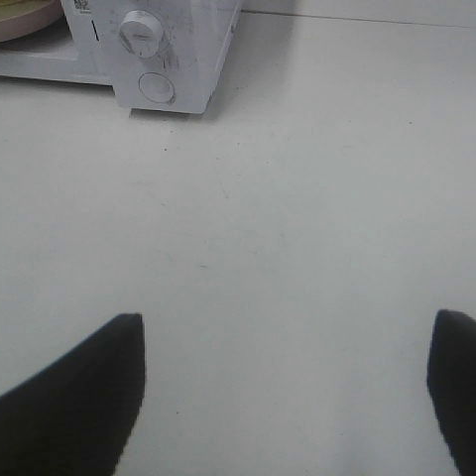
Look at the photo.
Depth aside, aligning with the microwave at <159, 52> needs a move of 113 mm left and 52 mm up.
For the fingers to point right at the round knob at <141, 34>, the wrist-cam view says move up.
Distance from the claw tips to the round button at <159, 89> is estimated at 436 mm.
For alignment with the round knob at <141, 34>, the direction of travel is left.
